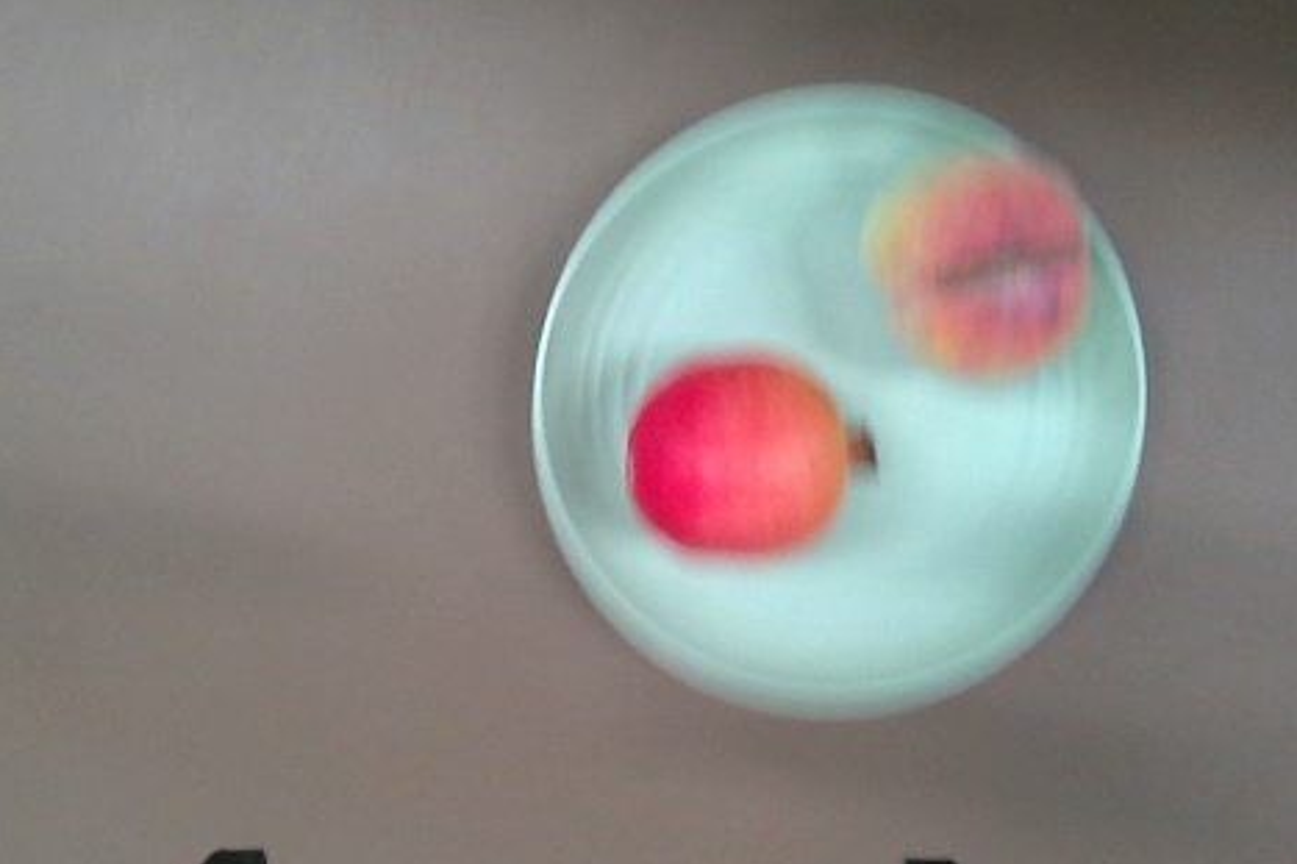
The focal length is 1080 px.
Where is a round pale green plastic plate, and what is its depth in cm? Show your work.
Location: (687, 612)
Edges: (838, 87), (838, 718)
Size in pixels = 718 − 87 = 631 px
Physical size ≈ 24.7 cm
Depth = focal length × physical size ÷ size in pixels = 1080 × 24.7 ÷ 631 = 42.3 cm
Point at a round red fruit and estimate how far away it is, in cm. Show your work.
Location: (734, 454)
Edges: (629, 457), (851, 457)
Size in pixels = 851 − 629 = 222 px
Physical size ≈ 7.8 cm
Depth = focal length × physical size ÷ size in pixels = 1080 × 7.8 ÷ 222 = 37.9 cm
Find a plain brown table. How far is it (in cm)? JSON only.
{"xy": [106, 320], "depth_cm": 42.7}
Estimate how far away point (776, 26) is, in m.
0.401
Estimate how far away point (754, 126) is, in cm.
39.0
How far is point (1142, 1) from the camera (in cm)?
39.6
